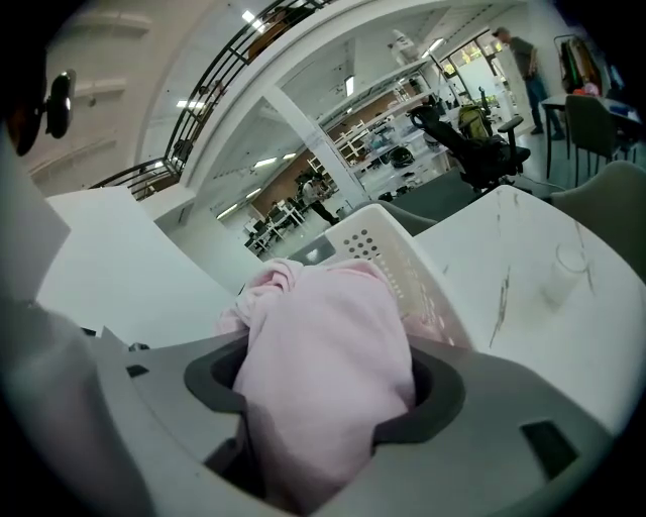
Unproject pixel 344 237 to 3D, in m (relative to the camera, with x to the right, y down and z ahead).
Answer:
(0.033, -0.025, 0.218)

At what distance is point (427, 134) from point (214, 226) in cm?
542.4

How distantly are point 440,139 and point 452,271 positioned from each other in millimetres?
1325

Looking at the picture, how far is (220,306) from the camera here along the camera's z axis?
0.971m

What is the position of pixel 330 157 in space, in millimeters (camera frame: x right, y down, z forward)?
(125, -1390, 1933)

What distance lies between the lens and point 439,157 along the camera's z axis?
183.9cm

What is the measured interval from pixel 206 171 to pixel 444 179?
156.98 inches

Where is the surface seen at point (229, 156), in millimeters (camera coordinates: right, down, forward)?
(-1921, -2074, 2560)

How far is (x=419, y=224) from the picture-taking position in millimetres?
568

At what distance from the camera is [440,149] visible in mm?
1570

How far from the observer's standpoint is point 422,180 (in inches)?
84.43

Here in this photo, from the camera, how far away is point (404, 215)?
2.024ft

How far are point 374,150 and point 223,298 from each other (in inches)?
95.67

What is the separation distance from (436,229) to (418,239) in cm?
6.0

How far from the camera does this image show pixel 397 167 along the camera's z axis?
207.8 centimetres

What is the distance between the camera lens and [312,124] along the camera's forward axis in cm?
168.4

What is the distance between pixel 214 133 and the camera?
175.1cm
